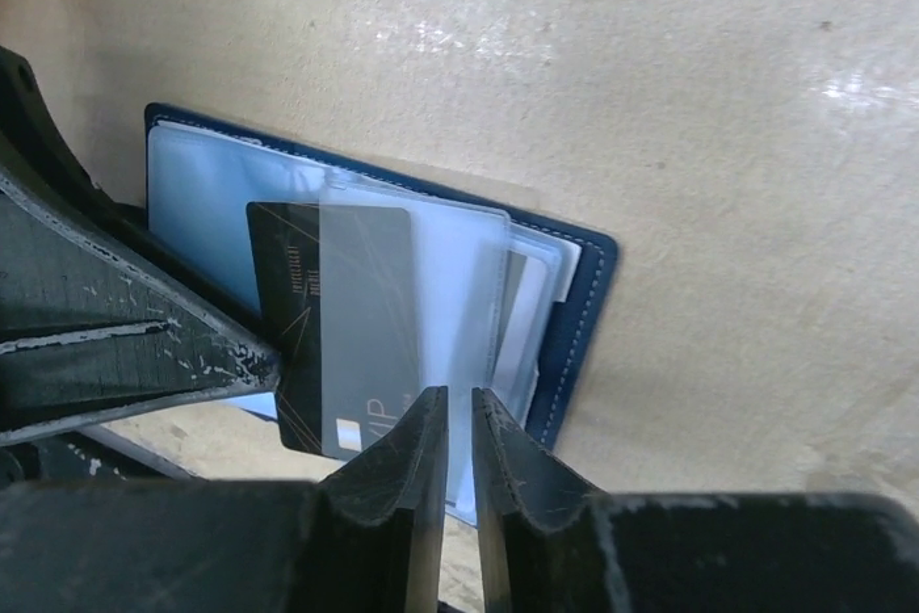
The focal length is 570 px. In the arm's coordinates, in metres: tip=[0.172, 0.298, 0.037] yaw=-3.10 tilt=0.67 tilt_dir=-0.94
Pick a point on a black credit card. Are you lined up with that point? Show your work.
Black credit card: at (332, 251)
Where the gripper would land if lowered straight down: (495, 370)
Error right in the image ≈ -0.047 m
Error up in the image ≈ 0.036 m
Image right, in the arm's axes = (cos(yaw), sin(yaw)) = (cos(-3.10), sin(-3.10)) = (-0.999, -0.042)
Image up, in the arm's axes = (-sin(yaw), cos(yaw)) = (0.042, -0.999)
Move = error right * image right + error up * image up = -0.047 * (-0.999, -0.042) + 0.036 * (0.042, -0.999) = (0.048, -0.034) m
Target = tip + move = (0.172, 0.298) + (0.048, -0.034) = (0.220, 0.264) m
Length of the move = sqrt(0.048^2 + (-0.034)^2) = 0.059 m
Lined up (within 0.02 m)? 0.059 >= 0.02, so no
